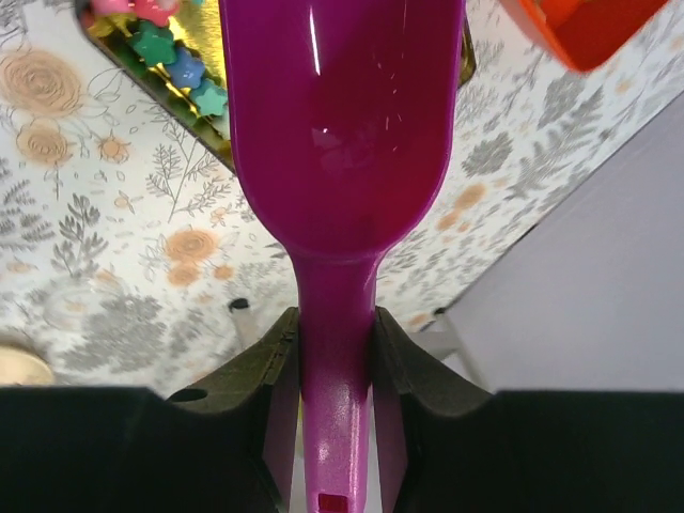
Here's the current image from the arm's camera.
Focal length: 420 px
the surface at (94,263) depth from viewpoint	35.2 cm
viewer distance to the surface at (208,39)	24.5 cm
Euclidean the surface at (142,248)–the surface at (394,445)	34.0 cm
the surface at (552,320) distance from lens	63.1 cm
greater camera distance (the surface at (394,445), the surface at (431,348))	The surface at (431,348)
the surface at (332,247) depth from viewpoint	11.5 cm
